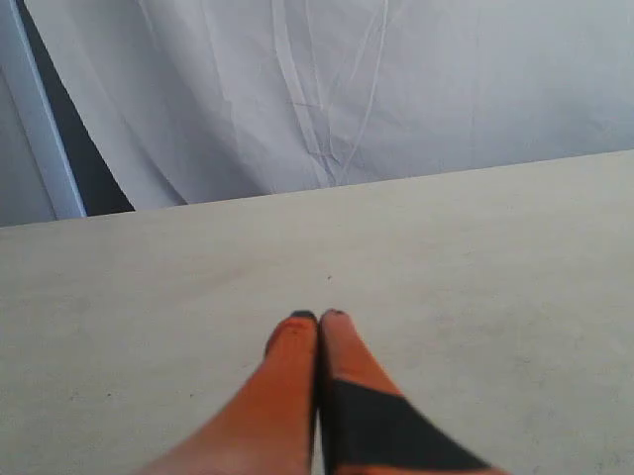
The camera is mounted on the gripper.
- point x=369, y=45 depth from viewpoint: 0.75m.
- depth order point x=584, y=55 vs point x=378, y=286 - farther: Point x=584, y=55.
- distance from point x=581, y=163 to point x=378, y=286: 0.41m.
- point x=581, y=163 observed depth: 0.70m.
- est. distance point x=305, y=277 to point x=369, y=45: 0.42m.
- point x=305, y=277 depth from viewpoint: 0.50m.
